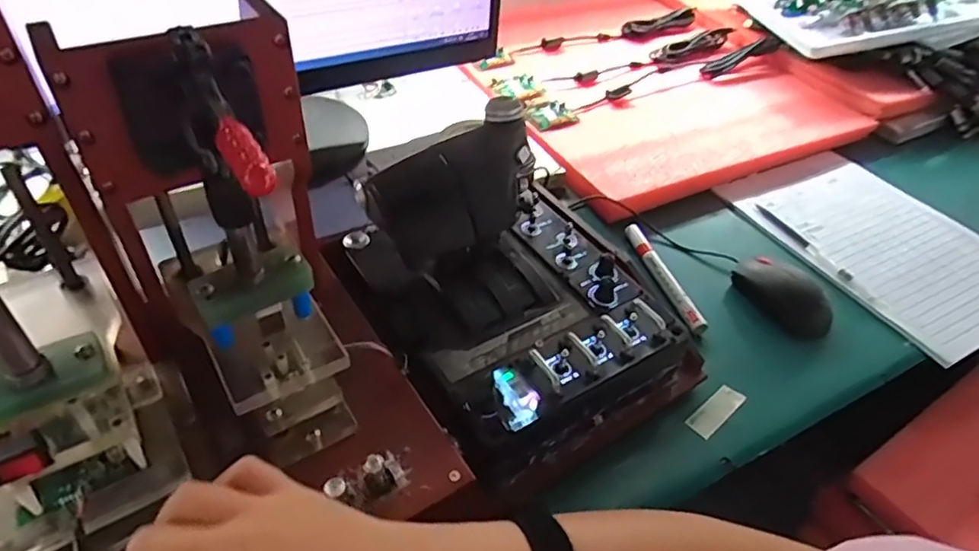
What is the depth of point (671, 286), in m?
0.57
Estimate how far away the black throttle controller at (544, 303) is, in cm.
47.1
